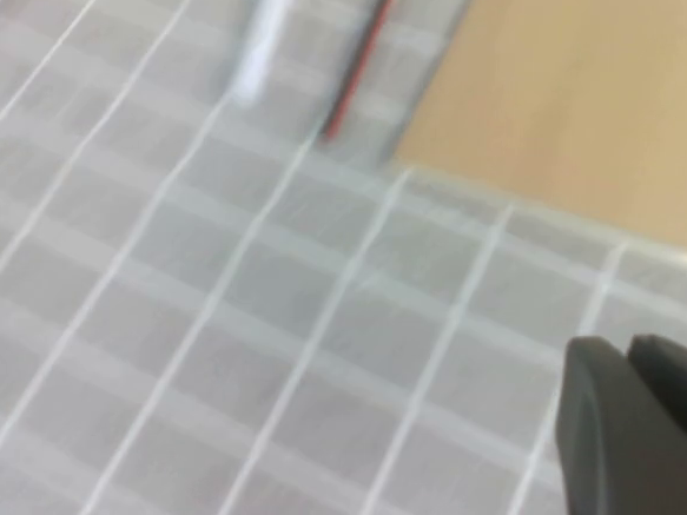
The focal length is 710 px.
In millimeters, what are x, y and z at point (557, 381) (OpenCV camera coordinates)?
(83, 48, 277)

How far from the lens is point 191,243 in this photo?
31.8 cm

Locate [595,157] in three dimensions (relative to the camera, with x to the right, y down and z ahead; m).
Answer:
(0.108, -0.043, 0.307)

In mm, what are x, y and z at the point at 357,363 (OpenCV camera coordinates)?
(6, 43, 289)

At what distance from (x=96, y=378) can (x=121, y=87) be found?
0.482 feet

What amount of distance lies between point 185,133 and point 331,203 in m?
0.081

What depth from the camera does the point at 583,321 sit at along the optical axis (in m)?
0.287

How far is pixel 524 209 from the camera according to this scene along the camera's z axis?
0.304m

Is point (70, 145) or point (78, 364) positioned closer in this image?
point (78, 364)

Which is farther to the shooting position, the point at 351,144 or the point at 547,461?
the point at 351,144

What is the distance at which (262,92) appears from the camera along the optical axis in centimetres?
34.6

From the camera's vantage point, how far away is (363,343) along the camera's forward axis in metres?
0.292

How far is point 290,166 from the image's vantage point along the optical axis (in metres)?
0.328

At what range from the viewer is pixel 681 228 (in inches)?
11.40

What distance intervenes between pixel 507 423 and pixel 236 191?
0.509 feet

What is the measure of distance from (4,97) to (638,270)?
12.21 inches

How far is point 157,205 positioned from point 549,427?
194mm

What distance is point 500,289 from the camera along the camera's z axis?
0.295m

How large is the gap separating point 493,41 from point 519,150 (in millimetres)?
61

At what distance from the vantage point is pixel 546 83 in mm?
325
